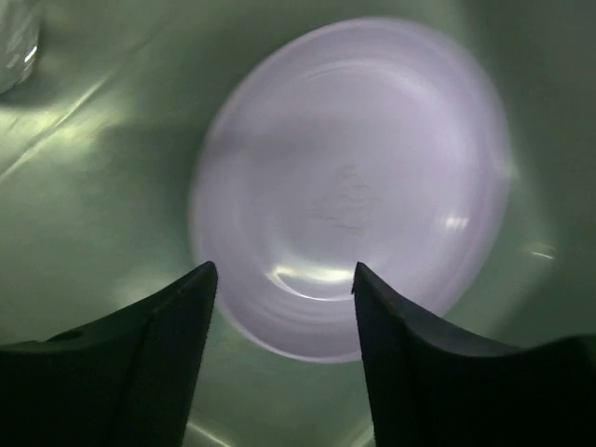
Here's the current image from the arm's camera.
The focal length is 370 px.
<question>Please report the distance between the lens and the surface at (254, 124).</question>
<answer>19.1cm</answer>
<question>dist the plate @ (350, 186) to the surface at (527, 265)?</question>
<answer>18.7cm</answer>
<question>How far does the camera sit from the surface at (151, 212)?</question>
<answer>18.8cm</answer>
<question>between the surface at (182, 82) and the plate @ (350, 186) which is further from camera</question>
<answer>the plate @ (350, 186)</answer>
